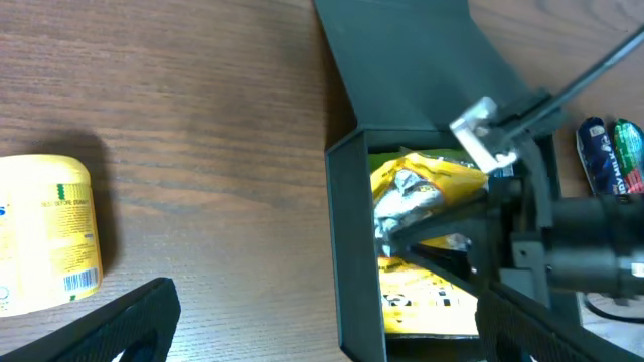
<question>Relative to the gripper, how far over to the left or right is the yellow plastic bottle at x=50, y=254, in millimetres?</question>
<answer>164 mm to the left.</answer>
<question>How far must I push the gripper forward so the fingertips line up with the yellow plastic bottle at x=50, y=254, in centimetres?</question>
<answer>8.3 cm.</answer>
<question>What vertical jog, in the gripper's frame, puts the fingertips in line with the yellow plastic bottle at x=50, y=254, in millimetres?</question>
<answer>52 mm down.</answer>
